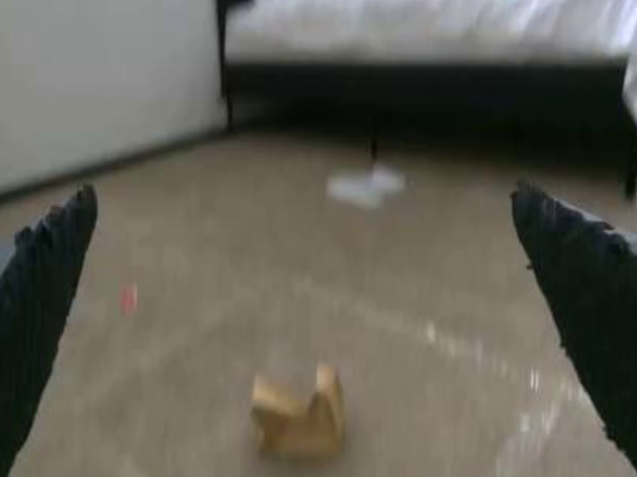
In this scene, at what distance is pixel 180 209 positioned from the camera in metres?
1.842

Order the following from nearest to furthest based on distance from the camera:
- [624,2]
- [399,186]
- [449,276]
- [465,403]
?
[465,403], [449,276], [624,2], [399,186]

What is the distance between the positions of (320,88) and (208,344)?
1.544 m

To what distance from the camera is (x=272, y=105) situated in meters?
3.060

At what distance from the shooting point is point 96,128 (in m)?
2.265

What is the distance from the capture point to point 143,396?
95.1 centimetres

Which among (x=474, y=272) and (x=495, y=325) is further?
(x=474, y=272)

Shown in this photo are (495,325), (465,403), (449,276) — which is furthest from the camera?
(449,276)

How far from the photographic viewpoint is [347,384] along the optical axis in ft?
3.199

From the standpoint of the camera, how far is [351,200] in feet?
6.016

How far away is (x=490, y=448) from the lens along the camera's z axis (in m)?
0.830

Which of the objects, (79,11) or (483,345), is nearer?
(483,345)

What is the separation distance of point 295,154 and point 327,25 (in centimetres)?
46.8

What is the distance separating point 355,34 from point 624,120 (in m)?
1.033

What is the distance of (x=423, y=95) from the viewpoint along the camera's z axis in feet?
6.956

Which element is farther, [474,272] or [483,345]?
[474,272]

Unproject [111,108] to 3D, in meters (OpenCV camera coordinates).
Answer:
(-0.977, -0.462, 2.319)

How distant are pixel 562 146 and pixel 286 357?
5.436 ft

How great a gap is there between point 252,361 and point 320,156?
1451 mm

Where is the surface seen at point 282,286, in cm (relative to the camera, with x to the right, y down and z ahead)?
(-9.5, 8.9, 130.7)

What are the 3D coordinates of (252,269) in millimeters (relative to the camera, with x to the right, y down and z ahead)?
(-182, 61, 1396)

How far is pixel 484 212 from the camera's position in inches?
65.55

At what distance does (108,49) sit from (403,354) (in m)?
1.874
